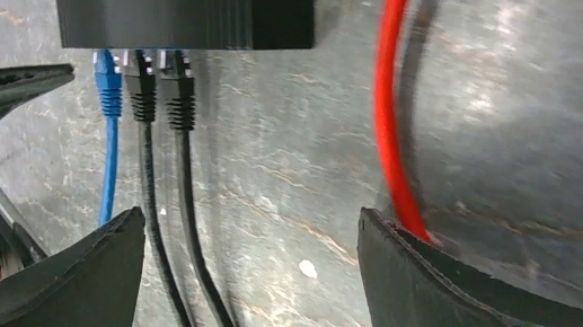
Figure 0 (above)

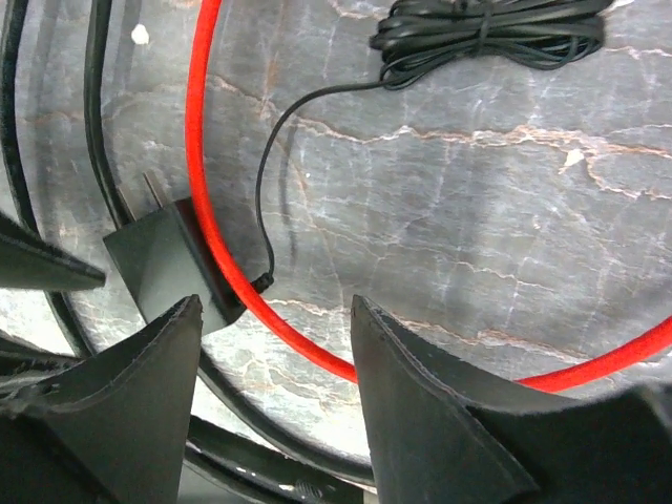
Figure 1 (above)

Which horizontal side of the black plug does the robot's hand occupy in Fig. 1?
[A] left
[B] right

B

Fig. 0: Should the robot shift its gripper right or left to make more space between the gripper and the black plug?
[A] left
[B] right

B

